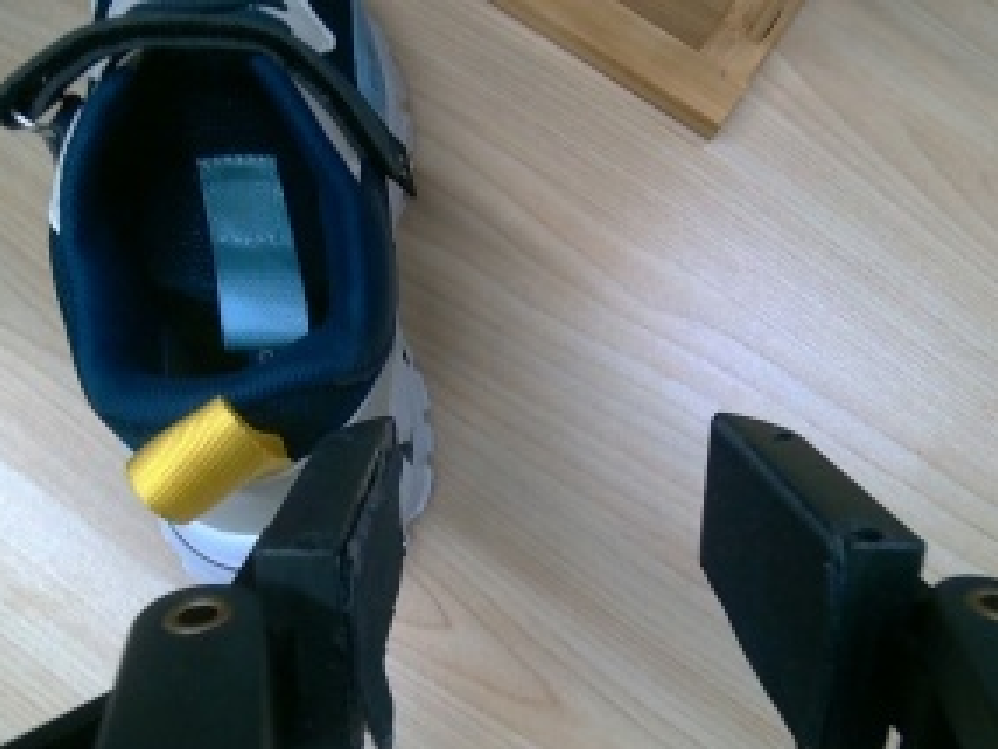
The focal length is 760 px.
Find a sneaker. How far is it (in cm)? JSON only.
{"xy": [232, 134], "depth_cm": 19.9}
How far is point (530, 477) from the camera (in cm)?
24.1
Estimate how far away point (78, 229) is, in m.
0.160
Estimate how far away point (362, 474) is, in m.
0.088
